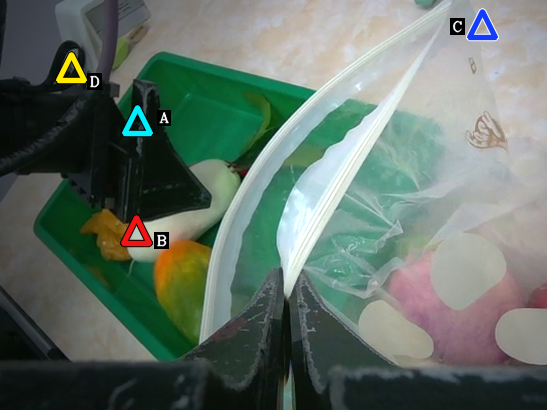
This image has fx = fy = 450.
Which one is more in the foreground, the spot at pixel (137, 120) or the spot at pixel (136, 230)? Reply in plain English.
Comparing the spot at pixel (137, 120) and the spot at pixel (136, 230), the smaller distance from the camera belongs to the spot at pixel (137, 120).
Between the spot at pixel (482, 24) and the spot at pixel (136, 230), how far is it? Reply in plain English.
As the crow flies, the spot at pixel (136, 230) to the spot at pixel (482, 24) is 14.6 inches.
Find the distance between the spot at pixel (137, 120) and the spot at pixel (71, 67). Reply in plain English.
The spot at pixel (137, 120) and the spot at pixel (71, 67) sit about 2.4 inches from each other.
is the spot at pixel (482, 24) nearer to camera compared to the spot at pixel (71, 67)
no
